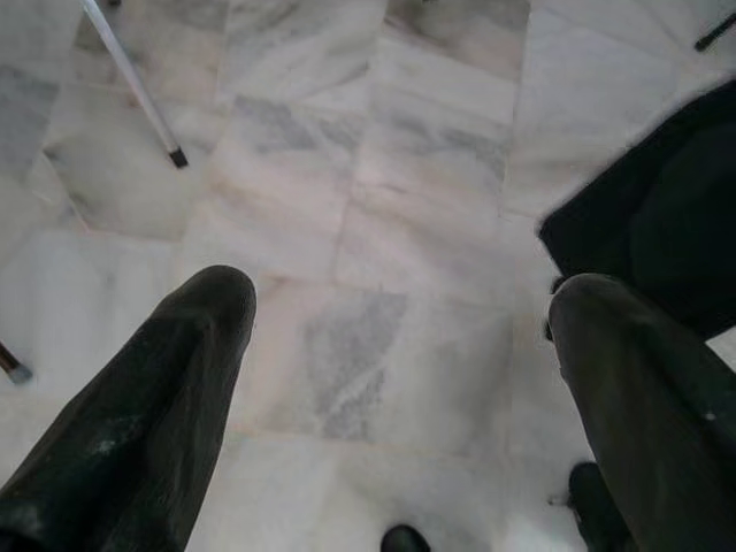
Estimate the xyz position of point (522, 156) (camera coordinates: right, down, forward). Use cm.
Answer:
(28.1, -22.8, 87.0)

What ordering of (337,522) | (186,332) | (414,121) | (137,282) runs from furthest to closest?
(414,121) → (137,282) → (337,522) → (186,332)

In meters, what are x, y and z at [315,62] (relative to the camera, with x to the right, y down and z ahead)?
(-0.116, -0.431, 0.921)

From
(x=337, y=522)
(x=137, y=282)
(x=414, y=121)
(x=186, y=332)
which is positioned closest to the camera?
(x=186, y=332)

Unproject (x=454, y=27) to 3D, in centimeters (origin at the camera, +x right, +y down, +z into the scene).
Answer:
(17.0, -52.7, 96.5)

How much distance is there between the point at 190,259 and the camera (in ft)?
2.54

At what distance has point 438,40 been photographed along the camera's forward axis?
3.120 ft

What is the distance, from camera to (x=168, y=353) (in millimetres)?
65

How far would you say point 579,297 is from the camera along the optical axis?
0.09 metres

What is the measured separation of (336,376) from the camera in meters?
0.73

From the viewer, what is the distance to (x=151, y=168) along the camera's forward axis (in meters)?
0.83

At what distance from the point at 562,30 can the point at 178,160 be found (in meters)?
0.83

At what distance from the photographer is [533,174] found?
0.86 metres

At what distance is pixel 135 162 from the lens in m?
0.84

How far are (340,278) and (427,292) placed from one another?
0.14 metres

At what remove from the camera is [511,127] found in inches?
35.06

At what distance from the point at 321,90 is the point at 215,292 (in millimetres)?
895

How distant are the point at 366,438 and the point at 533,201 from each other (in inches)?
19.98

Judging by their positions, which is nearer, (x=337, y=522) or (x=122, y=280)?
(x=337, y=522)

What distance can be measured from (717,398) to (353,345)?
2.248 ft

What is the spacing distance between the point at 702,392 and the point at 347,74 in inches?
37.61

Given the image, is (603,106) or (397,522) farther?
(603,106)

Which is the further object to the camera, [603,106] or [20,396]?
[603,106]
